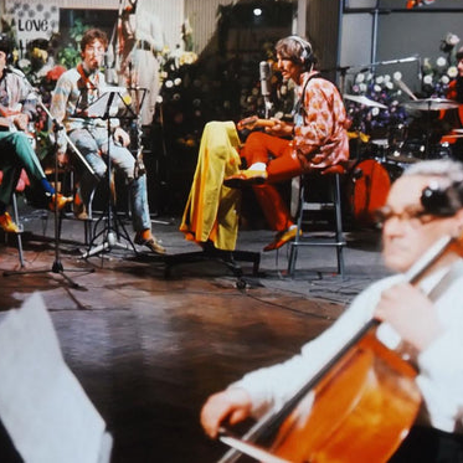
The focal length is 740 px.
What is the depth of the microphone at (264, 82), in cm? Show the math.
Opposite edges: (265, 60), (265, 99)
True span parallel to the image plane ≈ 32.0 cm
Span in pixels = 99 − 60 = 39 px
Distance = focal length × true span ÷ span in pixels = 740 × 32.0 ÷ 39 = 607.2 cm
